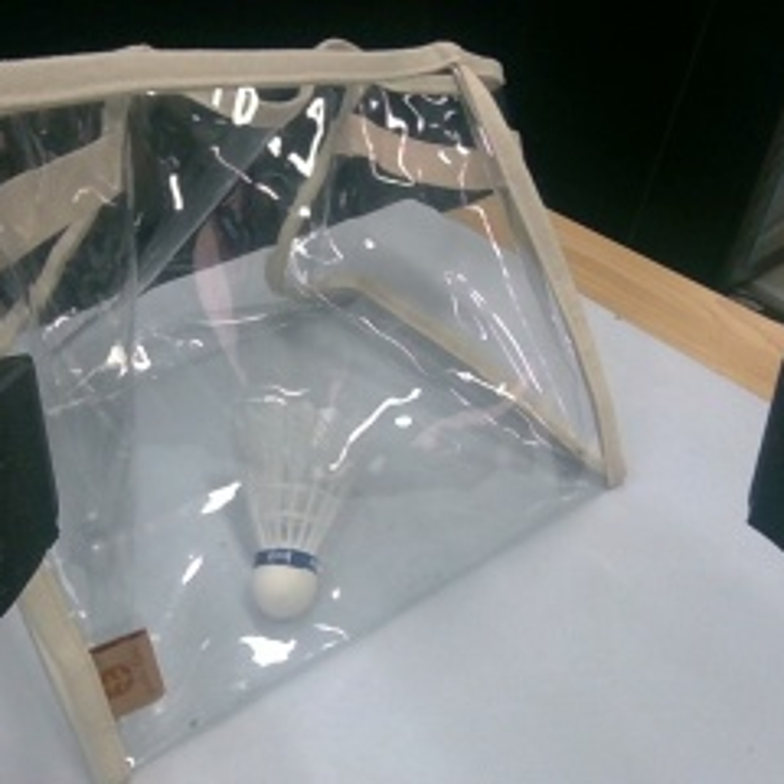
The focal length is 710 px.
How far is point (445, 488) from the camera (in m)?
0.33
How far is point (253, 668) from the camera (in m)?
0.27
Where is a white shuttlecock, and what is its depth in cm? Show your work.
Location: (298, 472)
Edge pixels: (251, 511), (342, 502)
Size in the image = √((342 − 251)² + (511 − 502)²) = 91 px
Physical size ≈ 4.1 cm
Distance from the camera = focal length × physical size / size in the image = 710 × 4.1 / 91 = 32.0 cm
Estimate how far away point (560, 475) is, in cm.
33.4
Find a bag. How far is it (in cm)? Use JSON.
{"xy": [191, 220], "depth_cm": 35.3}
